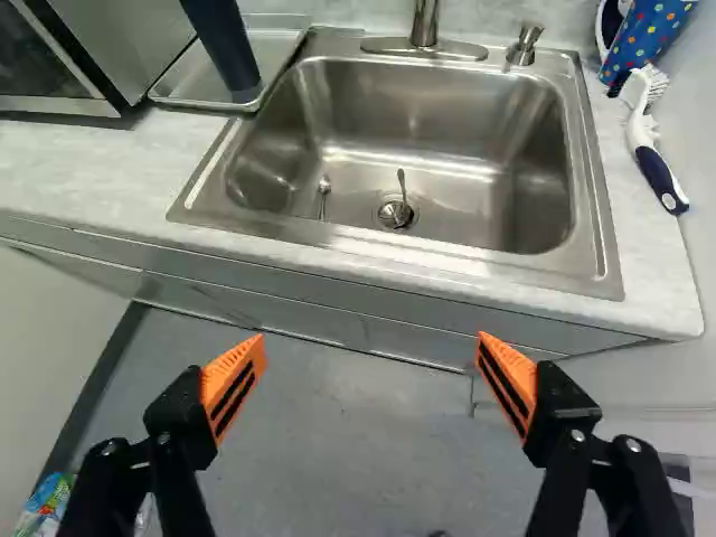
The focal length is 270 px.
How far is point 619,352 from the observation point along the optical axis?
16.51 inches

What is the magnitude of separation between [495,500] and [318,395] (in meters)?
0.760

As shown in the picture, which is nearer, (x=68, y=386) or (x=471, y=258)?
(x=471, y=258)

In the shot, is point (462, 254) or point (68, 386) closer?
point (462, 254)

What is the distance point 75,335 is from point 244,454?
0.856 metres

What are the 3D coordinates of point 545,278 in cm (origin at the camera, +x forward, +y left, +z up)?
(34.2, -22.6, 0.2)

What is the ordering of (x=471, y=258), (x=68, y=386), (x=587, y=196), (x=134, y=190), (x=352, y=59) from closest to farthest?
(x=471, y=258)
(x=587, y=196)
(x=134, y=190)
(x=352, y=59)
(x=68, y=386)

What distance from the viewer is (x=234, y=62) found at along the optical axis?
483 mm

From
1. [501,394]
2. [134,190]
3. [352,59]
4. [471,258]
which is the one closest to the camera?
[501,394]

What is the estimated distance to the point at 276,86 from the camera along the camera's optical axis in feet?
1.747

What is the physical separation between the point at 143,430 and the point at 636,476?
1.530 meters

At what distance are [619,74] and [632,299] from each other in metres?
0.434

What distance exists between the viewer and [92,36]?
38.6 cm

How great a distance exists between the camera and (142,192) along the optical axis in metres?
0.432

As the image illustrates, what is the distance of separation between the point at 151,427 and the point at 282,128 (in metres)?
0.617

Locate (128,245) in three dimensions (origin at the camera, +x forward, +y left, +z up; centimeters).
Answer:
(44.8, 40.6, 5.7)

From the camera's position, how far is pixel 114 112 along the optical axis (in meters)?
0.457

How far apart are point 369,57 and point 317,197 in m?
0.316

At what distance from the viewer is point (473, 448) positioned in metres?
1.032

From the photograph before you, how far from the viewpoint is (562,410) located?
11.0cm

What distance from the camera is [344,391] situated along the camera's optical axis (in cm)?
112.8

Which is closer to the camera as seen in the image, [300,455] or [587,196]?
[587,196]

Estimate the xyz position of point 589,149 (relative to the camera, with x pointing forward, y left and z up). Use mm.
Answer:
(429, -358, 211)
